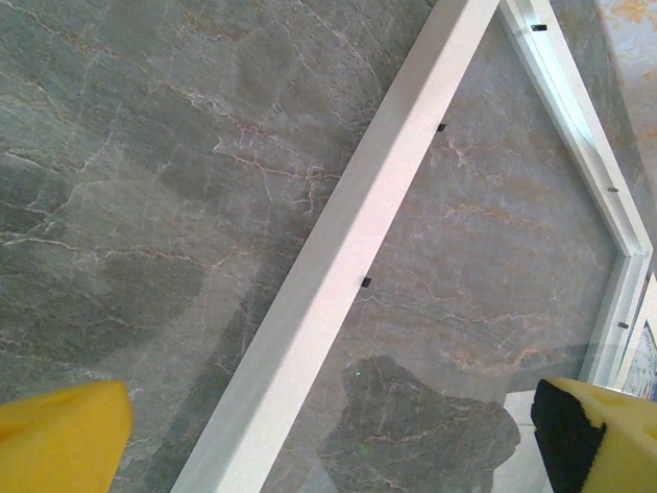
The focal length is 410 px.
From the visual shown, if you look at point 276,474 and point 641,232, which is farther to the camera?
point 641,232

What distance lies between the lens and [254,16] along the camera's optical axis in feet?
0.52

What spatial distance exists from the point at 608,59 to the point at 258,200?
14.61 inches

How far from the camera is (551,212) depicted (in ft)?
1.04

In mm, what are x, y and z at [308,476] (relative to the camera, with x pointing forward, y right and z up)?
(192, -10, -109)

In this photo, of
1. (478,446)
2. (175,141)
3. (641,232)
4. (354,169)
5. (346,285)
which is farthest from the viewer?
(641,232)

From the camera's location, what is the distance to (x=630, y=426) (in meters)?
0.07

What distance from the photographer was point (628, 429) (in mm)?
66

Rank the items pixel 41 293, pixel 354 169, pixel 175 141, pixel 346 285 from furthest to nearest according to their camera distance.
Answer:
pixel 354 169, pixel 346 285, pixel 175 141, pixel 41 293

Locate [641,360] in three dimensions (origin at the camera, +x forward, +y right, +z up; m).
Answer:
(0.483, 0.370, -0.134)

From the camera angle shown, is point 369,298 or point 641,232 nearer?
point 369,298

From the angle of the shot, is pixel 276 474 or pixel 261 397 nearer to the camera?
pixel 261 397

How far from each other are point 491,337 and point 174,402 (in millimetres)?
213

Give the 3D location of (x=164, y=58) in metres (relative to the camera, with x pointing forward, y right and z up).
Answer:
(0.139, -0.056, 0.064)

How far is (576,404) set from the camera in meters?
0.08

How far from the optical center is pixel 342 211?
17.5cm

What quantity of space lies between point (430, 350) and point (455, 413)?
55 mm

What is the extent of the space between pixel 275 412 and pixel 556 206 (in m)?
0.28

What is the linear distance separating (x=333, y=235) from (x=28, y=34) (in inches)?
4.62

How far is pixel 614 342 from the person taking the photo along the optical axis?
0.37 meters

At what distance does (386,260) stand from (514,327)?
146 millimetres

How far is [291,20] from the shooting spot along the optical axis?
16.7cm

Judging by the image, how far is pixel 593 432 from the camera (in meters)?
0.07
